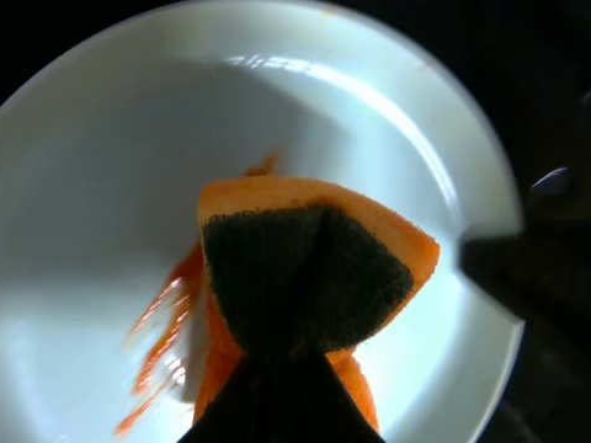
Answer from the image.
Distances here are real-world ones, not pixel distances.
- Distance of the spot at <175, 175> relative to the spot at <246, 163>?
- 23 millimetres
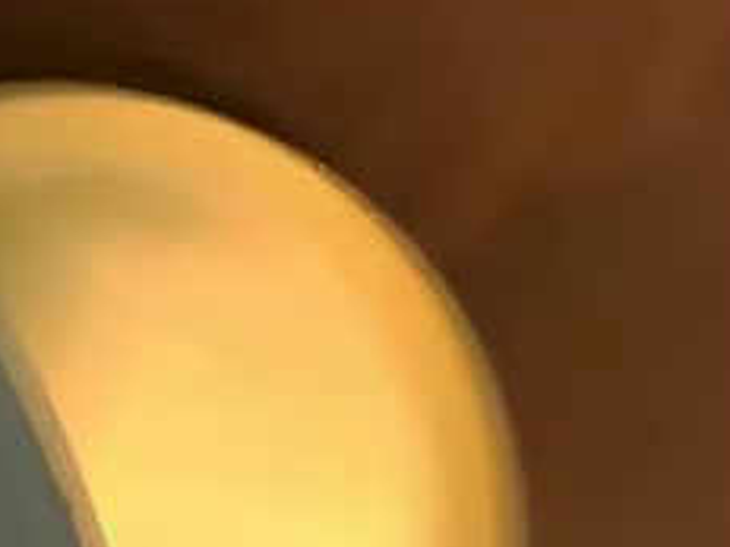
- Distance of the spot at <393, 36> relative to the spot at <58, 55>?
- 81 millimetres
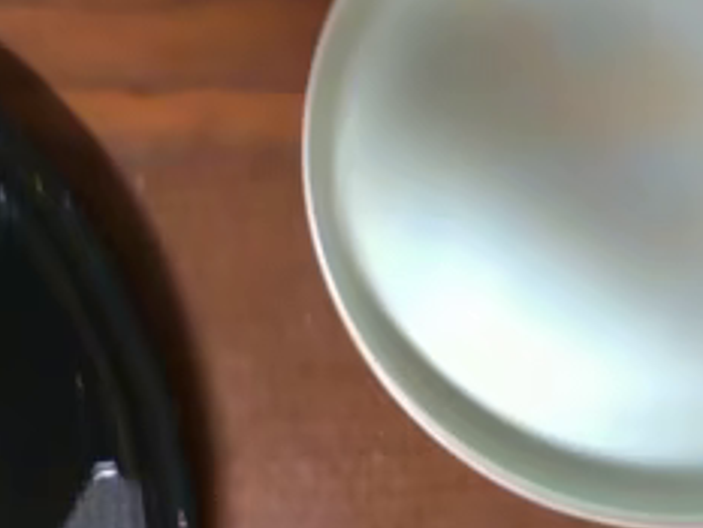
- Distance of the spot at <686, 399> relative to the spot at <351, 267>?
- 97 millimetres
